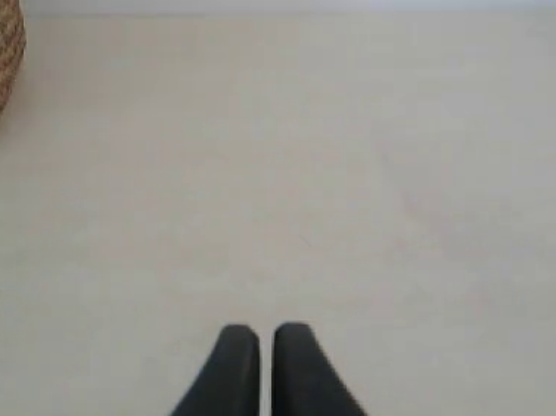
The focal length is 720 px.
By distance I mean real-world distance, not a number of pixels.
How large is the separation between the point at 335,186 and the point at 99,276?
0.513 feet

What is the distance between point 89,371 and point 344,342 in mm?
120

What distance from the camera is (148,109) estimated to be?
1.732ft

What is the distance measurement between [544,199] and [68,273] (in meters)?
0.285

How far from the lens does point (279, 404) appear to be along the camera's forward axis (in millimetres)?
95

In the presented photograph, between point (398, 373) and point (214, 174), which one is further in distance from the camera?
point (214, 174)

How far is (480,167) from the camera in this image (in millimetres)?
476

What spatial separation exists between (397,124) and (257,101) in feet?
0.346

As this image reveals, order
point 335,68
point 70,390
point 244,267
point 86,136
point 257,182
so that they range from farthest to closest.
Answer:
point 335,68 > point 86,136 > point 257,182 > point 244,267 > point 70,390

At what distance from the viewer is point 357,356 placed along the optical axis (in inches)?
13.65

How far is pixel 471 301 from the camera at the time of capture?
14.87 inches

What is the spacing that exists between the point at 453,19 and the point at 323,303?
39.4 centimetres

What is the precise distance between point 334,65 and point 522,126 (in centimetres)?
15.8

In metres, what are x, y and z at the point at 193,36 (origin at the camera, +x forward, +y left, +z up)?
(0.631, 0.074, 0.151)

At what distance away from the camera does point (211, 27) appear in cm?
64.6

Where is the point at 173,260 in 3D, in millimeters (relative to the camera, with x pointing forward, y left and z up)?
(398, 57, -29)

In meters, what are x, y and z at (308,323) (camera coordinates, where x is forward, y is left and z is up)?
(0.363, -0.015, -0.057)

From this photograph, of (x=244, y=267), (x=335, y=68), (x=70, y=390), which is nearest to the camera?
(x=70, y=390)

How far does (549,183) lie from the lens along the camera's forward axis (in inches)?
18.21

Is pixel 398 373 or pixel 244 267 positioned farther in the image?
pixel 244 267

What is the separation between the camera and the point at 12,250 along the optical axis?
1.319 ft

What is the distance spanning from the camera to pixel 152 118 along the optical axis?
1.695ft
